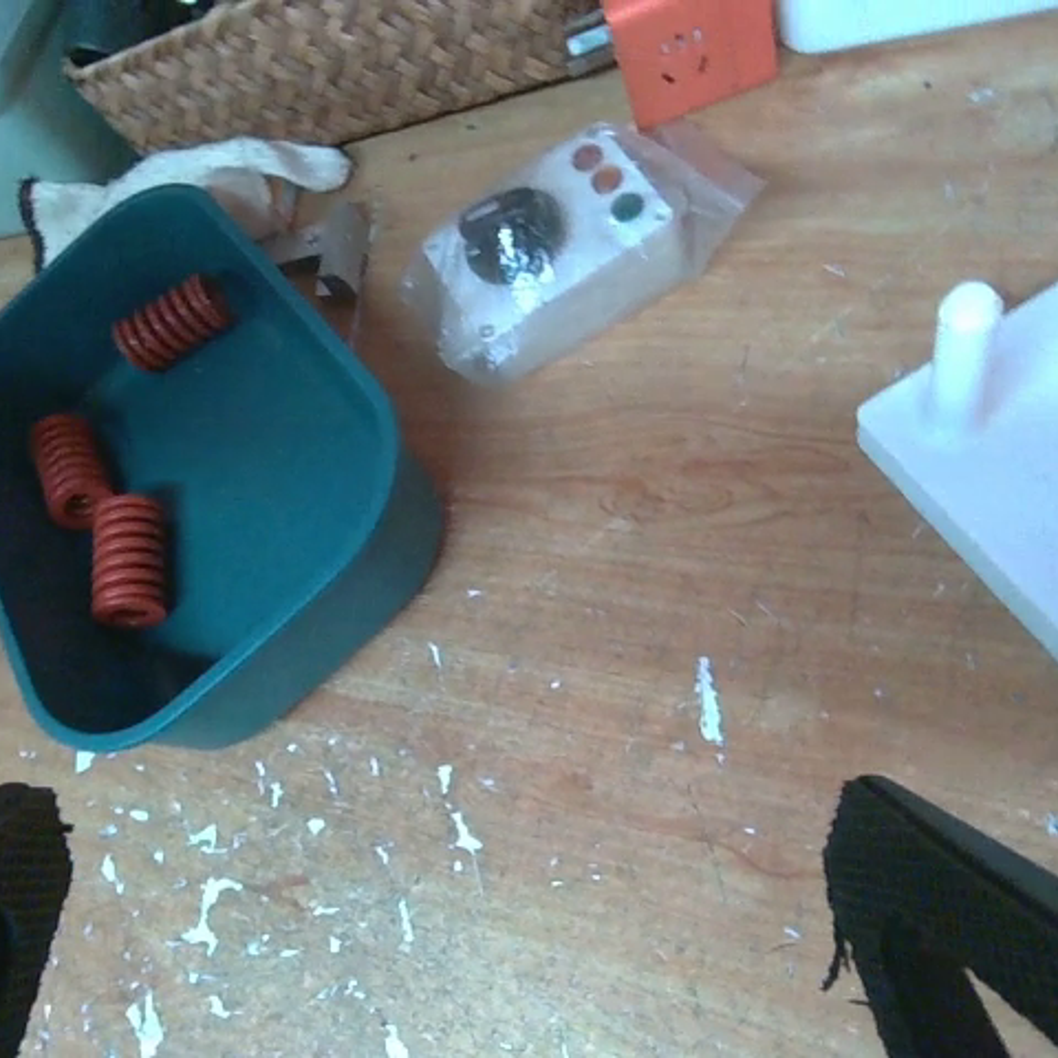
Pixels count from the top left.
Of the wicker basket and the bagged control box, which sits deeper in the scene?
A) the wicker basket
B) the bagged control box
A)
What distance is the orange block from the camera at?
A) 33.3 centimetres
B) 18.6 centimetres
C) 10.4 centimetres
D) 59.6 centimetres
A)
What's the biggest dimension of the bagged control box?
A) 6.1 centimetres
B) 64.4 centimetres
C) 29.4 centimetres
D) 13.4 centimetres
D)
How far back from the lens is the bin?
A) 152.2 centimetres
B) 17.2 centimetres
C) 73.6 centimetres
D) 35.6 centimetres
D)
What's the grasp width for the bagged control box?
A) 6.8 centimetres
B) 15.3 centimetres
C) 10.2 centimetres
A)
